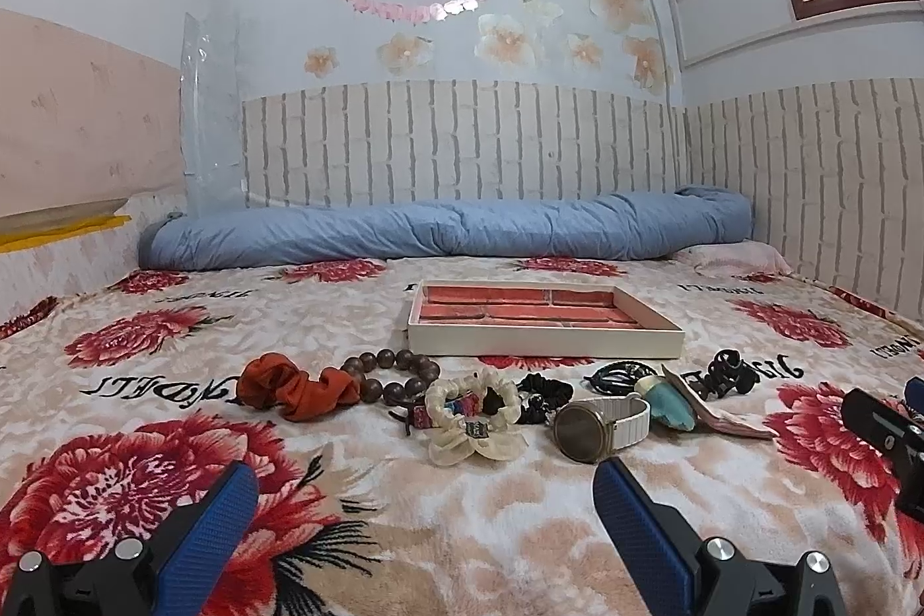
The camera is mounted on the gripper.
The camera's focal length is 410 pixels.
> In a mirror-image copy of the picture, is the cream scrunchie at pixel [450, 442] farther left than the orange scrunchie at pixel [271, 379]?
Yes
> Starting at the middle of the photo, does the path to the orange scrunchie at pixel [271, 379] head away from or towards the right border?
Away from
